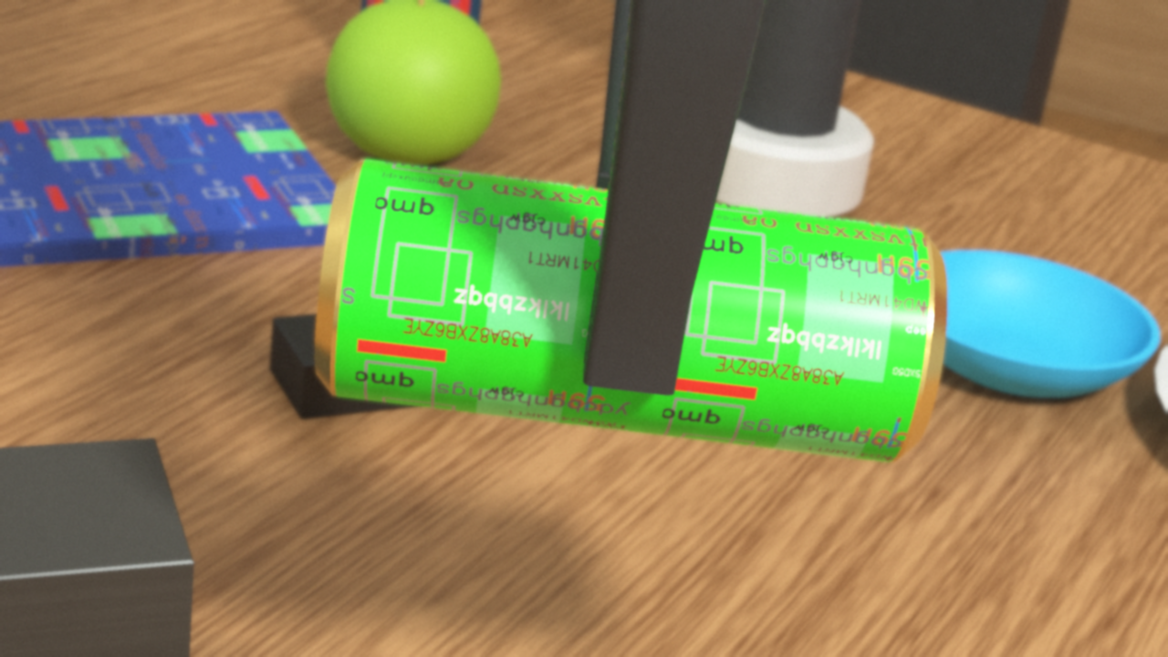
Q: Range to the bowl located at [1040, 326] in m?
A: 0.805m
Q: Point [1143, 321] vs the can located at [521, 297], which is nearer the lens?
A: the can located at [521, 297]
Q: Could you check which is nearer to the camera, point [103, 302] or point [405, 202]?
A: point [405, 202]
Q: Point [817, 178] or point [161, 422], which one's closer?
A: point [161, 422]
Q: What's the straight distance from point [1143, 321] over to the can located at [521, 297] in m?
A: 0.426m
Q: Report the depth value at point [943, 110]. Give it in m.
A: 1.050m
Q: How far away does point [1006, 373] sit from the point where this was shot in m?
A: 0.731m
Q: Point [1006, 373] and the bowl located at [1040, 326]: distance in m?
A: 0.081m
